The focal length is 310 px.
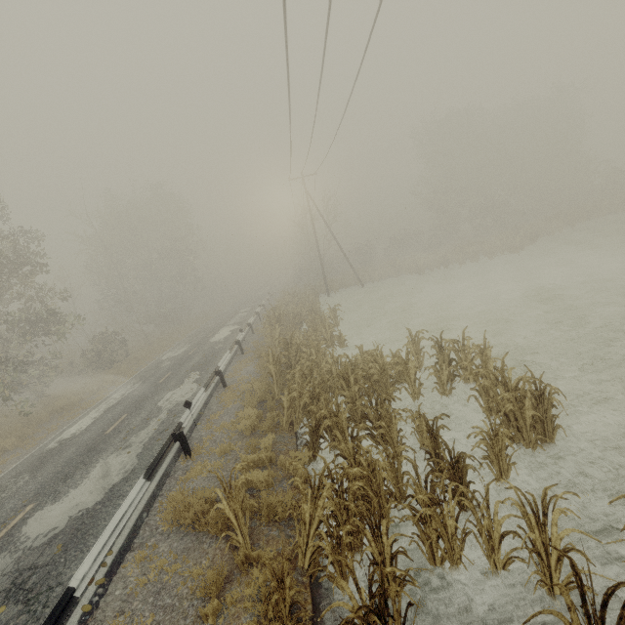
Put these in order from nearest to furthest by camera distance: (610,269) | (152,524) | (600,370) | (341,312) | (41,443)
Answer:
(152,524)
(600,370)
(41,443)
(610,269)
(341,312)

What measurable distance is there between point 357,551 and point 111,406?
48.5 feet

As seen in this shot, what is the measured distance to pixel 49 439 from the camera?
13.6 m

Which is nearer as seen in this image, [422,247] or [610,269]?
[610,269]

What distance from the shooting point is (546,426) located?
624 centimetres

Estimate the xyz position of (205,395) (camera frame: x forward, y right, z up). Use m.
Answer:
(13.37, -4.57, -3.57)

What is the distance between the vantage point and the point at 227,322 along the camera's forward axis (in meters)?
32.1

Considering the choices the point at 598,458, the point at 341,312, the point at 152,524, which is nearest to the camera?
the point at 598,458

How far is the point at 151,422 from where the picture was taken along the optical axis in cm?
1197

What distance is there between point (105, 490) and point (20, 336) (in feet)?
45.8

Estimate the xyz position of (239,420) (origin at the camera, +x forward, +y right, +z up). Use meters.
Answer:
(9.79, -2.28, -3.38)

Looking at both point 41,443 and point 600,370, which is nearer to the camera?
point 600,370

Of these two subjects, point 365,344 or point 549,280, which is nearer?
point 365,344

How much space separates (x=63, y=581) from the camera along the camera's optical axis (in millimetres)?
5809

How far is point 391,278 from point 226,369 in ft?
71.4

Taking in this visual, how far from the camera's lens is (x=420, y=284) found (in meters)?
26.3

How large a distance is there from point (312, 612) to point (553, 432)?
5.51 meters

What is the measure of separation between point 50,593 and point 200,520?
273 cm

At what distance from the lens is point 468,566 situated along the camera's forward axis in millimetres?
4703
